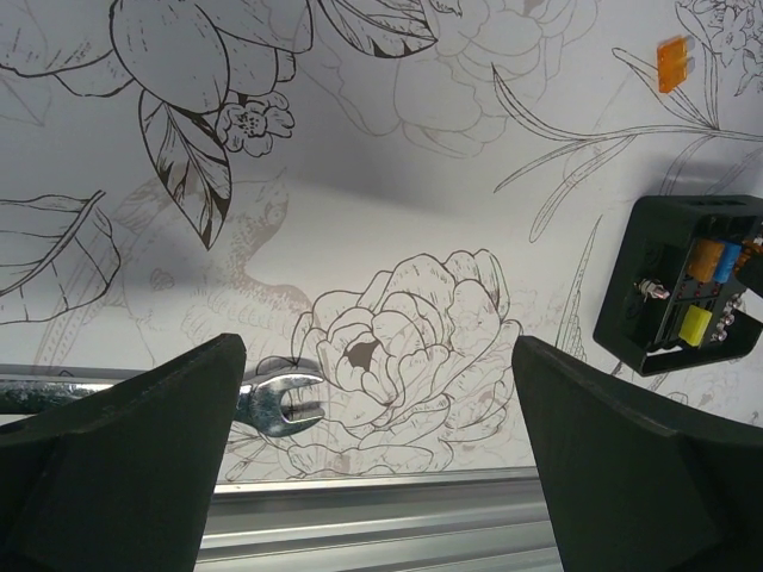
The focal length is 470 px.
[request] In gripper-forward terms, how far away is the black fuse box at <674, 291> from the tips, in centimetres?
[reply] 5.7 centimetres
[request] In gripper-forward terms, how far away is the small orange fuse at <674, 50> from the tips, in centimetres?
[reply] 11.9 centimetres
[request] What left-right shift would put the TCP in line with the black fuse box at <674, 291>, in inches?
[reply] 5.7 inches to the right
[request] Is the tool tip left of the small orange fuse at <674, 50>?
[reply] yes
